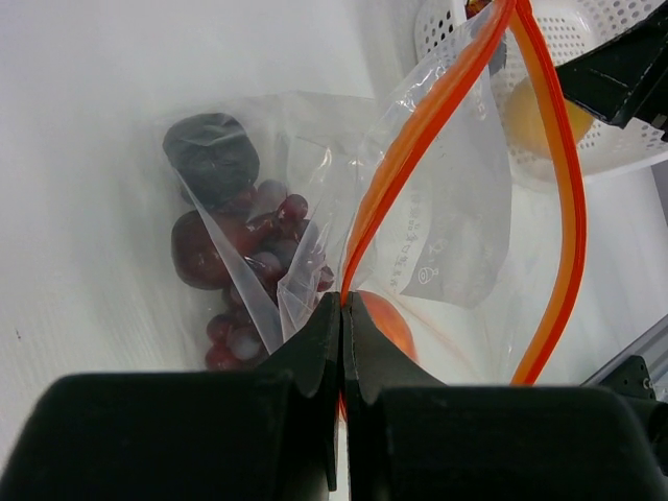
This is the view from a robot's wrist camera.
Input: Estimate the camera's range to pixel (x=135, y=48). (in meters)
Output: about 0.288 meters
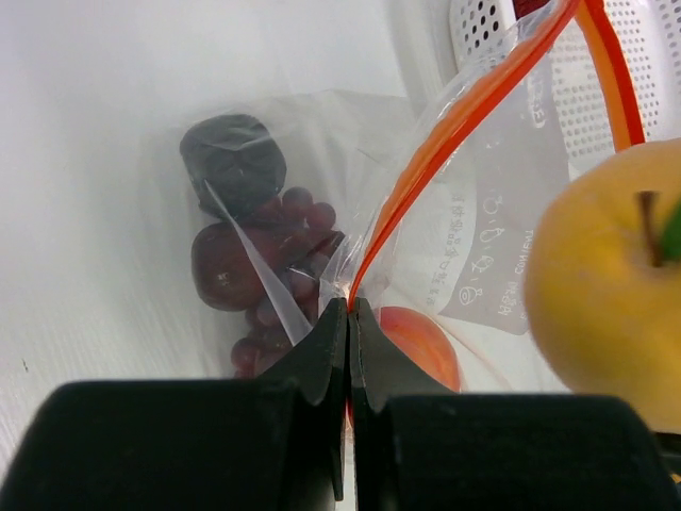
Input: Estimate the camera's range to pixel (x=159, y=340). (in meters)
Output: about 0.261 meters
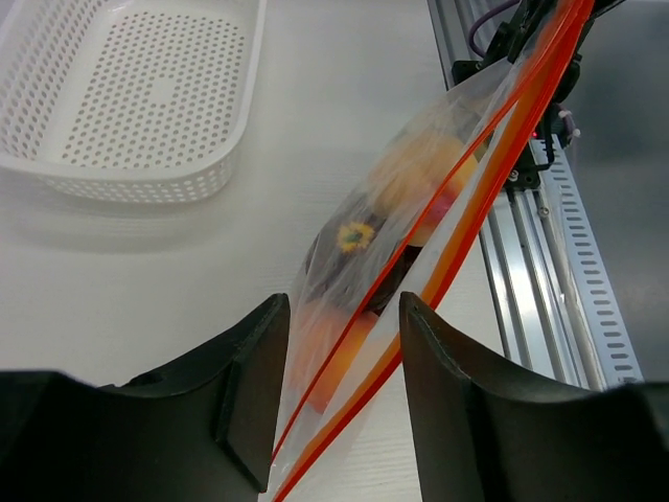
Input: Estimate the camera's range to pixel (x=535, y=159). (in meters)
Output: about 0.474 meters
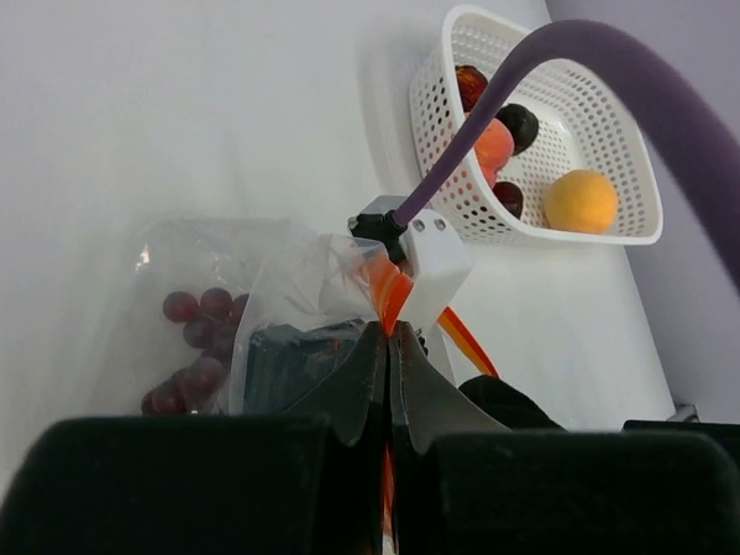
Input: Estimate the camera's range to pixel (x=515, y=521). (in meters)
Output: about 0.030 meters
